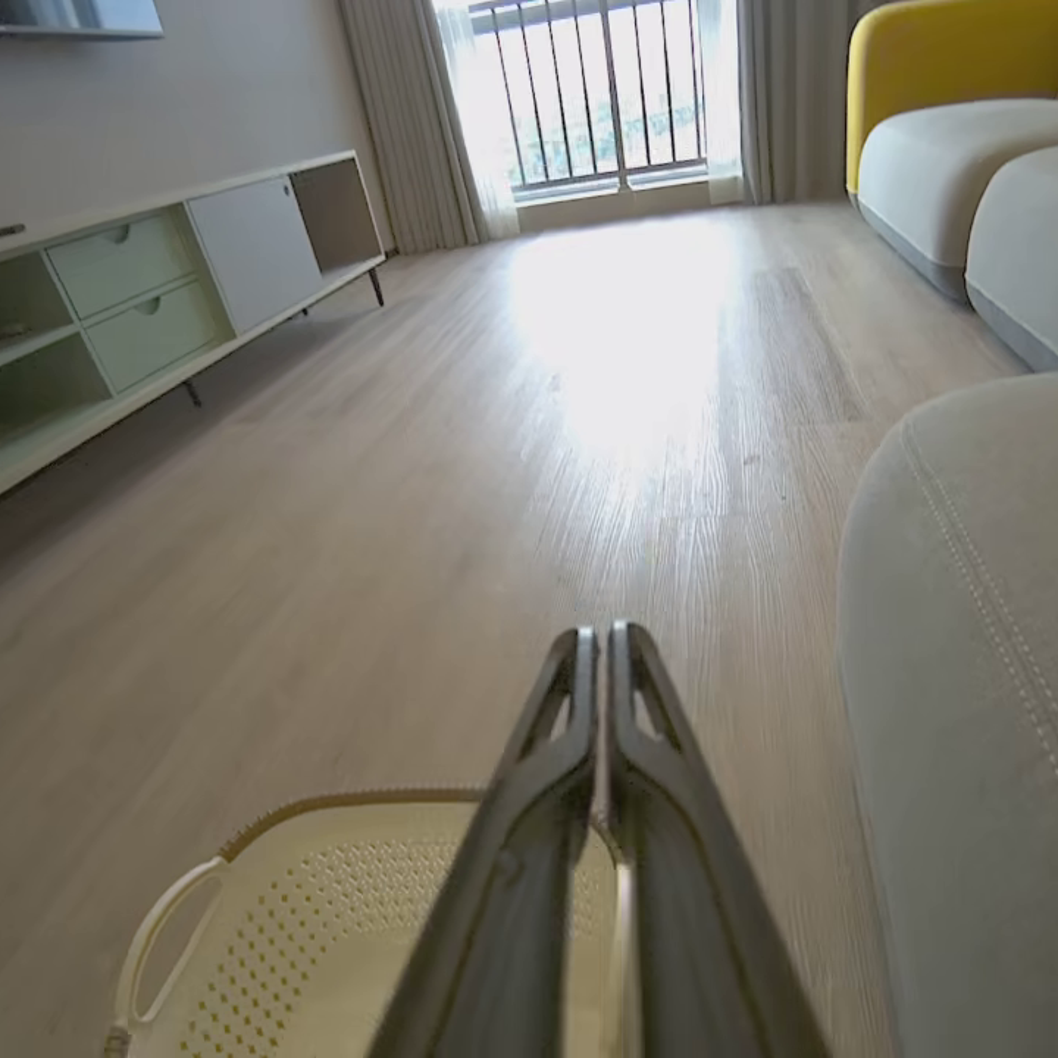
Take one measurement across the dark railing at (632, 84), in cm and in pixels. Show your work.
Physical span ≈ 89.5 cm
Opposite edges: (506, 97), (701, 77)
Apparent span = √((701 - 506)² + (97 - 77)²) = 196 px
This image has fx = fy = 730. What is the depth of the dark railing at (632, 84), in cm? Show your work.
Distance = focal length × physical span / apparent span = 730 × 89.5 / 196 = 333.3 cm
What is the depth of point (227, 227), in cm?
175.0
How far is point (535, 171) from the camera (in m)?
3.502
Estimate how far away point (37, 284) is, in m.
1.310
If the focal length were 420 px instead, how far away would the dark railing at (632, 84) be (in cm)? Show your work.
Distance = focal length × physical span / apparent span = 420 × 89.5 / 196 = 191.8 cm
